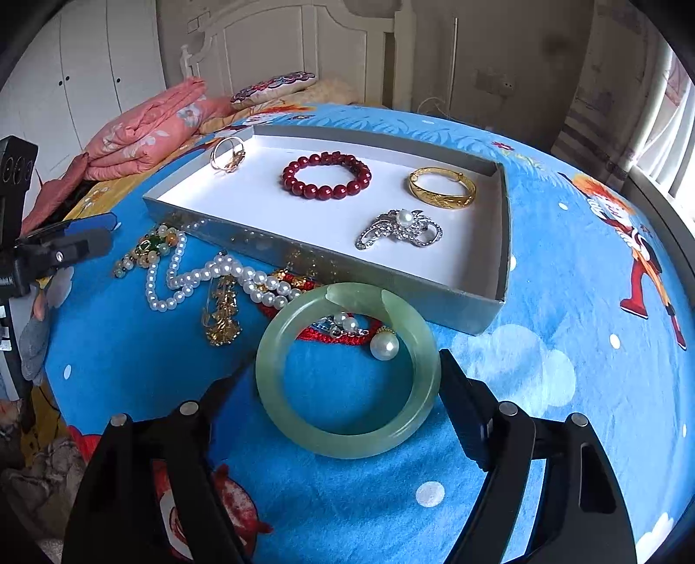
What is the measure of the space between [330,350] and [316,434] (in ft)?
0.153

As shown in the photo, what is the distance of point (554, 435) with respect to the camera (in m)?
0.055

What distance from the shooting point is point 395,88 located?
864mm

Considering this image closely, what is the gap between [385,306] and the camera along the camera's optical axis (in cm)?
11.3

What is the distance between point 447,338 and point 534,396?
0.192ft

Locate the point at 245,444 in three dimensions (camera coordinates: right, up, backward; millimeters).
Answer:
(-46, -70, -98)

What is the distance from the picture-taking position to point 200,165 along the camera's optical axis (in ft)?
0.765

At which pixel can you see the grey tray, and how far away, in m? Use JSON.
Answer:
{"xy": [495, 278], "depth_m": 0.125}

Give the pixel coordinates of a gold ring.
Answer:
(226, 154)

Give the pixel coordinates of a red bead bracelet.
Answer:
(326, 176)

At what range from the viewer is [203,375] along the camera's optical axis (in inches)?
4.64

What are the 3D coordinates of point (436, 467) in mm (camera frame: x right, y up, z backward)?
(37, -76, -90)

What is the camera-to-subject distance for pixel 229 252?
0.565 ft

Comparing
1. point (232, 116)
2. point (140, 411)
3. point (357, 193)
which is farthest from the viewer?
point (232, 116)

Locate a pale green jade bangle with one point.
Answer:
(348, 438)

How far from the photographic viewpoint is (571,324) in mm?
129

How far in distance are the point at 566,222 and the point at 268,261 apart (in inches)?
10.80

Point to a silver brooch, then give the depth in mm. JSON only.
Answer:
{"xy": [400, 230], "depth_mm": 167}

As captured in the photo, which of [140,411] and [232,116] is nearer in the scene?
[140,411]

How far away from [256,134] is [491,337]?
329 mm

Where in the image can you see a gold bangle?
(441, 187)

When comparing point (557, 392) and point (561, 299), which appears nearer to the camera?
point (557, 392)

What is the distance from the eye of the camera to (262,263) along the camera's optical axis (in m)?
0.164
